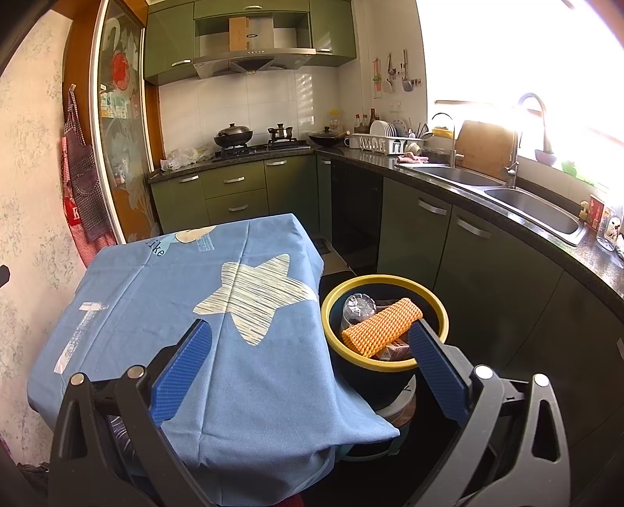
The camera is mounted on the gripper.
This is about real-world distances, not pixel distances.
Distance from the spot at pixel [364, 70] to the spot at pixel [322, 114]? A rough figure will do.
Around 0.6 meters.
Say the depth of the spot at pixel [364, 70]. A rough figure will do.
Maybe 1.5 meters.
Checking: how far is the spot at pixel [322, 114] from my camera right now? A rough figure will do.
Close to 2.0 meters.
